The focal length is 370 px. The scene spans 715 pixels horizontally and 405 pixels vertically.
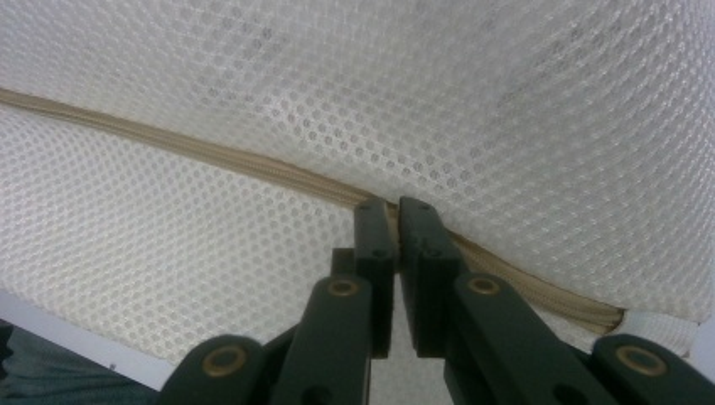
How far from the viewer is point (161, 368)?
0.571ft

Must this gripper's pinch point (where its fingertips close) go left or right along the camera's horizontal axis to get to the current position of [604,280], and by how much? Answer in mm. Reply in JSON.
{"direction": "right", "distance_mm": 58}

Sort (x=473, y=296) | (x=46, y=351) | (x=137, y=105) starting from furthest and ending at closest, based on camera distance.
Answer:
1. (x=46, y=351)
2. (x=137, y=105)
3. (x=473, y=296)

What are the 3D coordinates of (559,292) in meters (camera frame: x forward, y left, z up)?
(0.099, -0.055, -0.025)

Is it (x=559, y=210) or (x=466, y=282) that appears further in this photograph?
(x=559, y=210)

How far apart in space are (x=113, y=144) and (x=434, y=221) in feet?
0.413

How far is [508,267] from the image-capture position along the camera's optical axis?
0.101 meters

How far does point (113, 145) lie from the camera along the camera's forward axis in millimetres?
139

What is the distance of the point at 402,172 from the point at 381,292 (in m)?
0.048

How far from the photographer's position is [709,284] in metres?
0.120

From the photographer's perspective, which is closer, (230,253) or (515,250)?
(515,250)

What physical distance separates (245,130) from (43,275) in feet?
0.328

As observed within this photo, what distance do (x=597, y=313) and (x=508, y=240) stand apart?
3.0 cm

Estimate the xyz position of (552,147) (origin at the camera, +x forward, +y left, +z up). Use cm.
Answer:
(11.5, -6.2, 1.7)

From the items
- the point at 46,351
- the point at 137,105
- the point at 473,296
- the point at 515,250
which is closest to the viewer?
the point at 473,296

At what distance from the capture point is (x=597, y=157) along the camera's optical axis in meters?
0.114

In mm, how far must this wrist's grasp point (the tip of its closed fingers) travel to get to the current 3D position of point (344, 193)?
16

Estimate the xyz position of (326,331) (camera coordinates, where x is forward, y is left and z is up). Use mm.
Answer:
(56, 5, -20)

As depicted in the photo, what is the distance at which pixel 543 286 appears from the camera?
10.0 centimetres

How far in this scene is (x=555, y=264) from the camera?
9.8 cm

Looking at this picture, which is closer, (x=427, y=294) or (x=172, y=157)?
(x=427, y=294)

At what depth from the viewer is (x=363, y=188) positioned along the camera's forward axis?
11.7cm

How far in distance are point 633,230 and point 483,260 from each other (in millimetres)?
51

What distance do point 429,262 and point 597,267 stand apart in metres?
0.059

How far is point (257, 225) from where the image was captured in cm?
13.1

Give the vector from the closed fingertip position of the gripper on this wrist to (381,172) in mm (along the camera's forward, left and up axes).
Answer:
(1, 1, 16)

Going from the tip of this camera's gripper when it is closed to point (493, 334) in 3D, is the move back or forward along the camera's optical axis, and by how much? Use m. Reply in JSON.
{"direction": "back", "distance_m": 0.058}
